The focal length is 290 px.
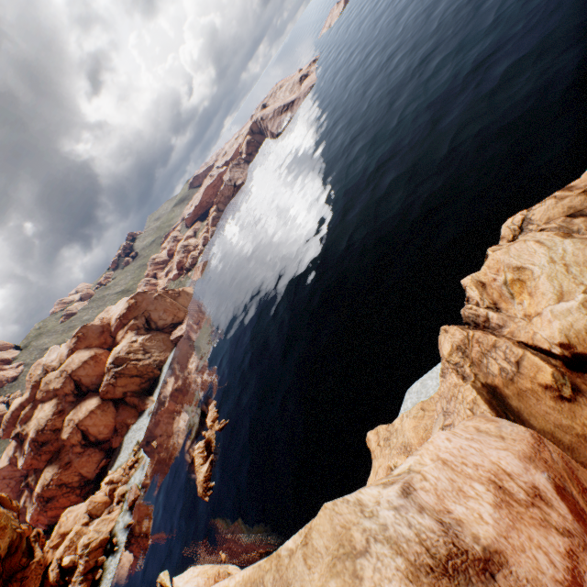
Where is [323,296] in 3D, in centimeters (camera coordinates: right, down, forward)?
(496, 53, 4888)

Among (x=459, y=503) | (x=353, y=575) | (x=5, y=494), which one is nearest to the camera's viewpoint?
(x=353, y=575)

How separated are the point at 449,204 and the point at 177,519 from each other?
65796 millimetres

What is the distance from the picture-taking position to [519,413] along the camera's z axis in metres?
12.2

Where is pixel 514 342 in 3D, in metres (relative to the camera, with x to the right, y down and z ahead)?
(9.56, 2.13, 12.72)

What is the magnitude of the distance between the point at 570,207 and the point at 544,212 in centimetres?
145

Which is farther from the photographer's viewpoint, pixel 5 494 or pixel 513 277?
pixel 5 494

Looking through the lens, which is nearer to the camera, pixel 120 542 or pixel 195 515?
pixel 195 515

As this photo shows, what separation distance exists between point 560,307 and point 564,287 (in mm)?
808

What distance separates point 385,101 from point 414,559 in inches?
3158

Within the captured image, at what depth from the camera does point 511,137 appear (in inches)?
1374

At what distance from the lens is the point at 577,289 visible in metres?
10.6

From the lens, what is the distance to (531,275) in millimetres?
12172

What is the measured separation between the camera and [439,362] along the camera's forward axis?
94.3ft

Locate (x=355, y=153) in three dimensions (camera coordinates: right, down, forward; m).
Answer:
(13.78, -31.13, 65.31)

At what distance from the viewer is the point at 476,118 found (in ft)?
134

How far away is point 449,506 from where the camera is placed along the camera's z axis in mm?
4188

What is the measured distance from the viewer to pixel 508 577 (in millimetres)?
3553

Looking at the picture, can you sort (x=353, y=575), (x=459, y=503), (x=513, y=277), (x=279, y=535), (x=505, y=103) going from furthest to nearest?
(x=505, y=103) > (x=279, y=535) > (x=513, y=277) > (x=459, y=503) > (x=353, y=575)

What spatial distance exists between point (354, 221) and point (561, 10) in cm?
3687

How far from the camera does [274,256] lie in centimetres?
7294

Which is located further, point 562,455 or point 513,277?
point 513,277

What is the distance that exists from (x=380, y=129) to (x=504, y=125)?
29.7m
